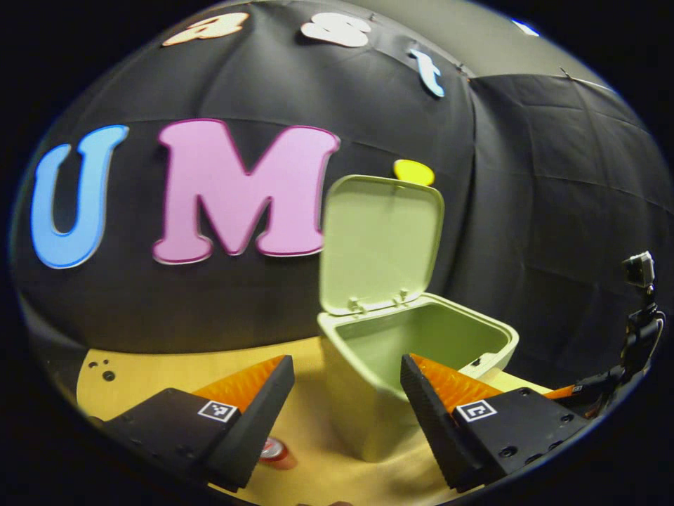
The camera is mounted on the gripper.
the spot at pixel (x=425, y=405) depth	8.3 centimetres.
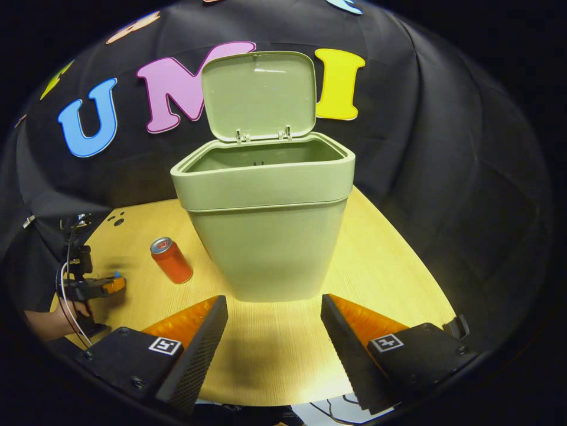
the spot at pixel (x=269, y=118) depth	29.5 centimetres.
